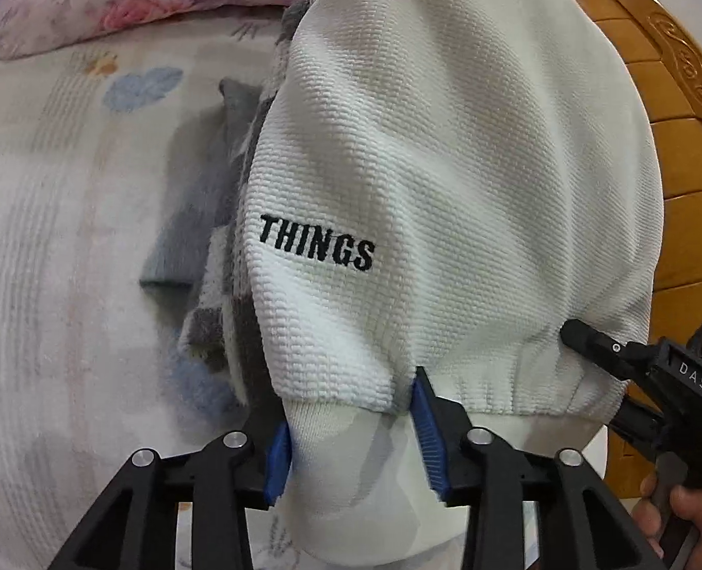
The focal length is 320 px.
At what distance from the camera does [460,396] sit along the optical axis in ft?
0.44

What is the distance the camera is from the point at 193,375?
6.68 inches

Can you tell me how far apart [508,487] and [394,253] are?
0.255 ft

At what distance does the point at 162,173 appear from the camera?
0.596ft

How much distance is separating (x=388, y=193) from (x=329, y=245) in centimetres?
2.5

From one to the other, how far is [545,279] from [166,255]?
0.690 feet

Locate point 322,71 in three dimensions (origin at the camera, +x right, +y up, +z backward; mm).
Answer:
(-10, 75, -93)

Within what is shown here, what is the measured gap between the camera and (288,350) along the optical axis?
96 millimetres

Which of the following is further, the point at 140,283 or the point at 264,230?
the point at 140,283

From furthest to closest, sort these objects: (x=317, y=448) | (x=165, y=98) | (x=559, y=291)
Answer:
(x=165, y=98)
(x=559, y=291)
(x=317, y=448)

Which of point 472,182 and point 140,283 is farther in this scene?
point 140,283

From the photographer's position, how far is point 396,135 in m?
0.10

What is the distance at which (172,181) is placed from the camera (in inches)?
7.24

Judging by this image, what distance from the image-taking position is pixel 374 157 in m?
0.10

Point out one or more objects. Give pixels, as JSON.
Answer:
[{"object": "bed", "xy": [48, 277]}]

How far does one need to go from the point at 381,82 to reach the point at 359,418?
0.12 m

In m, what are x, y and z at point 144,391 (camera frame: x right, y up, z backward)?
(-0.124, -0.061, -0.153)

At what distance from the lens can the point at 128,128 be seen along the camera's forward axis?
17.4 centimetres
